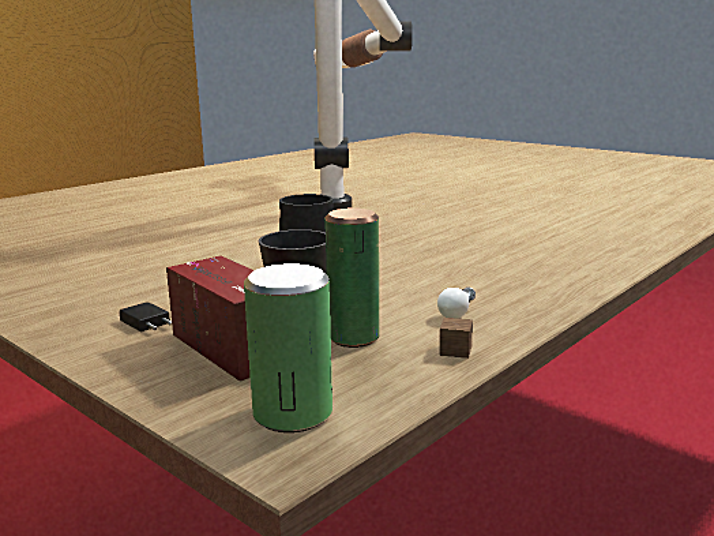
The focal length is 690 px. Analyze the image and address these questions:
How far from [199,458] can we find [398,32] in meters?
0.980

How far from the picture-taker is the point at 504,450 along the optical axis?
2090 mm

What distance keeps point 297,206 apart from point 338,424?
13.28 inches

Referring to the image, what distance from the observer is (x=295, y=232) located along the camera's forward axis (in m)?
0.801

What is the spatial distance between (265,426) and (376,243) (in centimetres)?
21.8

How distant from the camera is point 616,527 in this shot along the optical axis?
5.750 ft

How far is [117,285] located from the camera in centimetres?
89.4

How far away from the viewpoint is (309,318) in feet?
1.708

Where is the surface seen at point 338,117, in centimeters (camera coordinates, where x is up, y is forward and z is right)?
(25.1, 115.9, -3.1)

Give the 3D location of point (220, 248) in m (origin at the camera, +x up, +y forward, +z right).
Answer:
(0.029, 1.049, -0.208)

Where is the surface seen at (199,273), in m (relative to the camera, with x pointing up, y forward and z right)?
(-0.005, 0.691, -0.157)

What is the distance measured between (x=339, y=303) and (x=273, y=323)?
0.175 meters

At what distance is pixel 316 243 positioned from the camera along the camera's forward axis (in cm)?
79.6

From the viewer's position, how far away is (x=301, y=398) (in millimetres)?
537

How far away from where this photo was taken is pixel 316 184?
151.7 cm

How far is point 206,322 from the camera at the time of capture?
2.174ft

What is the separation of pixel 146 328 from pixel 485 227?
61.1cm
